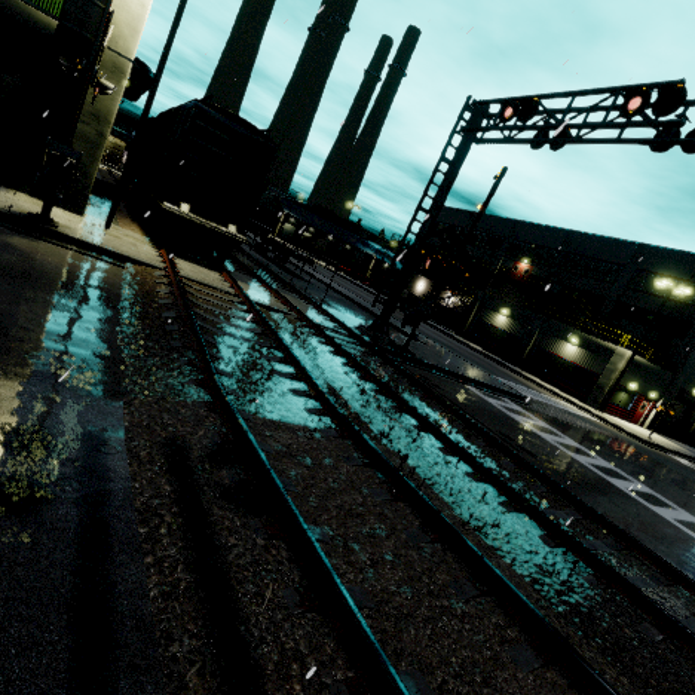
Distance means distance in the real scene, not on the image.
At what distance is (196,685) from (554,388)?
126 feet

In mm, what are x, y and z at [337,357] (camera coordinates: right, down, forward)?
(-241, 286, 12549)

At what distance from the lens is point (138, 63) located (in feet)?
80.9

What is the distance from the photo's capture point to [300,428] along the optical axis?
275 inches

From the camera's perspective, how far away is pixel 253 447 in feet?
17.1

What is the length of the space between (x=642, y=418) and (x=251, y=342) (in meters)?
39.0

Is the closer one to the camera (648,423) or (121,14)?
(121,14)

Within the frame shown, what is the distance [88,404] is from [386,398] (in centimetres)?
656

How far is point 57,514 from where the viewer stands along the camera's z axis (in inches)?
142

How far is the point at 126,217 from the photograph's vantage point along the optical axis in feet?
70.3

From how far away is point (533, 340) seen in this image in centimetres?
4077

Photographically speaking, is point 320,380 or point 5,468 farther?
point 320,380

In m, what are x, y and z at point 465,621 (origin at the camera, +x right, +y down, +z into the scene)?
(1.07, 2.48, 4.17)

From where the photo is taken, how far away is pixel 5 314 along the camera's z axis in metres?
6.67

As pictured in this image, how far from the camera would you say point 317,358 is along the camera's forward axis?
38.6 feet

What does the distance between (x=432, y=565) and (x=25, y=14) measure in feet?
57.1

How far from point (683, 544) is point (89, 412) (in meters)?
12.3

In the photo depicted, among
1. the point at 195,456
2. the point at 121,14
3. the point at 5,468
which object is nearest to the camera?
the point at 5,468

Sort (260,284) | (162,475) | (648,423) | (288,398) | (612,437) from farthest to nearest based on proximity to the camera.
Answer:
1. (648,423)
2. (612,437)
3. (260,284)
4. (288,398)
5. (162,475)

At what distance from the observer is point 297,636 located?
321cm

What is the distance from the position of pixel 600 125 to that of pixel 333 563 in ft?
41.5

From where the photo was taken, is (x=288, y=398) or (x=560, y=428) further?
(x=560, y=428)

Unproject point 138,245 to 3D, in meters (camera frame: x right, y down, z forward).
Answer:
(-6.50, -3.14, 15.17)
